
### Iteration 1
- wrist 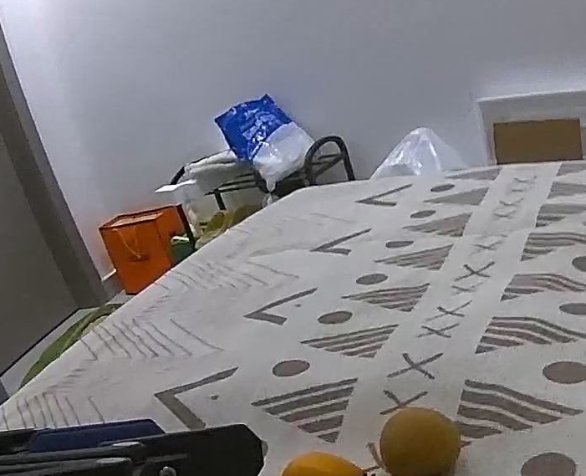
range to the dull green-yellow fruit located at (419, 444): 7.8 in
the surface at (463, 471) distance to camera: 7.8 in
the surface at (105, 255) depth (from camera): 111.5 in

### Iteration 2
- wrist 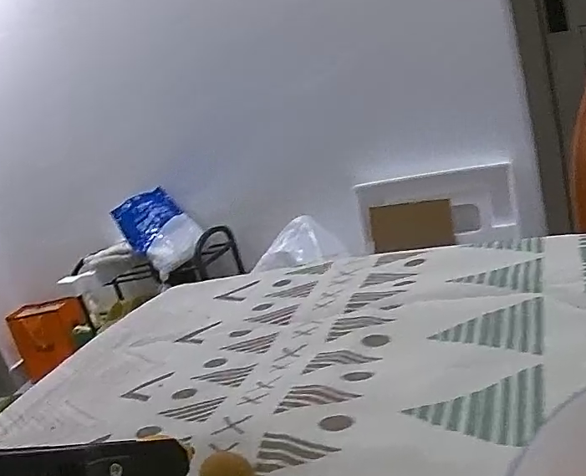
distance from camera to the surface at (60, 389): 20.1 in
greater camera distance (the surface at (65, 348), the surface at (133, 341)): The surface at (65, 348)
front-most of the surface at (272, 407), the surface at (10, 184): The surface at (272, 407)
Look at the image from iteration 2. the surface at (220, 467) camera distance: 11.4 in
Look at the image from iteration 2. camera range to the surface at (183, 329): 21.5 in
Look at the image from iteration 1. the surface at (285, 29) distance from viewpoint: 75.4 in
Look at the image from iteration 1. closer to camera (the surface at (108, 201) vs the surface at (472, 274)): The surface at (472, 274)
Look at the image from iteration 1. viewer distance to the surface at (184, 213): 87.3 in
